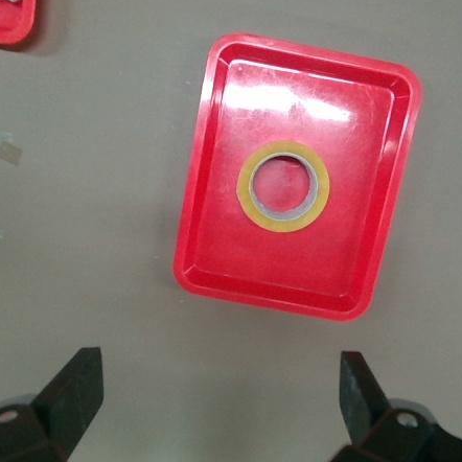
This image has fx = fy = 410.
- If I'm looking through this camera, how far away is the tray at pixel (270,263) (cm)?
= 55.3
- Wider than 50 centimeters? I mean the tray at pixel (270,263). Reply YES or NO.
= NO.
